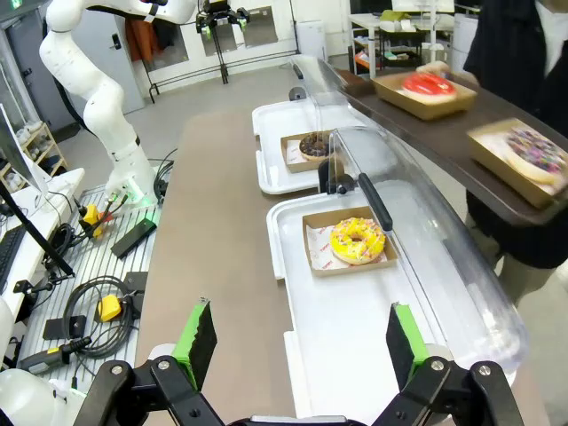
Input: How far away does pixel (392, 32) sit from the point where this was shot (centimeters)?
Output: Depth: 247.7 cm.
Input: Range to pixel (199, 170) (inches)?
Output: Somewhere near 32.4 in.
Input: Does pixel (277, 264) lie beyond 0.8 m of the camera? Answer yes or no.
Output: no
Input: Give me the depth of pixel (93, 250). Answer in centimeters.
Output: 88.6 cm from the camera.
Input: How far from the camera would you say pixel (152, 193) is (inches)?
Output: 39.4 in, roughly.
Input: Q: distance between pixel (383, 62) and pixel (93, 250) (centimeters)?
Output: They're about 288.7 cm apart.
